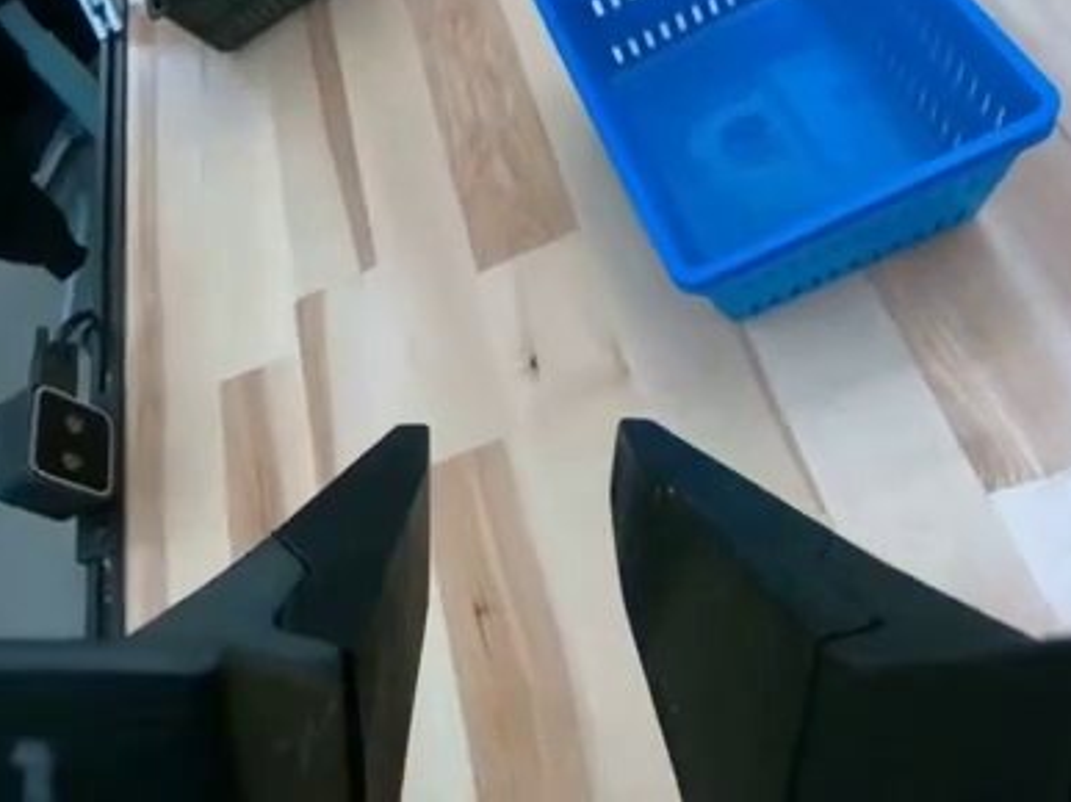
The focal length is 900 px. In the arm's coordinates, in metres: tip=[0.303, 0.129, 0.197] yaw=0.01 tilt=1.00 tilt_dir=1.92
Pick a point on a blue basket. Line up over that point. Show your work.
Blue basket: pixel (817, 100)
Where the gripper would land: (791, 699)
Offset right in the picture ≈ 0.053 m
Offset up in the picture ≈ 0.209 m
Picture right, in the arm's axes = (cos(yaw), sin(yaw)) = (cos(0.01), sin(0.01)) = (1.000, 0.010)
Picture up, in the arm's axes = (-sin(yaw), cos(yaw)) = (-0.010, 1.000)
Move = offset right × picture right + offset up × picture up = 0.053 × (1.000, 0.010) + 0.209 × (-0.010, 1.000) = (0.051, 0.210) m
Goal = tip + move = (0.303, 0.129) + (0.051, 0.210) = (0.354, 0.339) m
Length of the move = √(0.051² + 0.210²) = 0.216 m
Lined up already (within 0.02 m)? 0.216 ≥ 0.02, so no
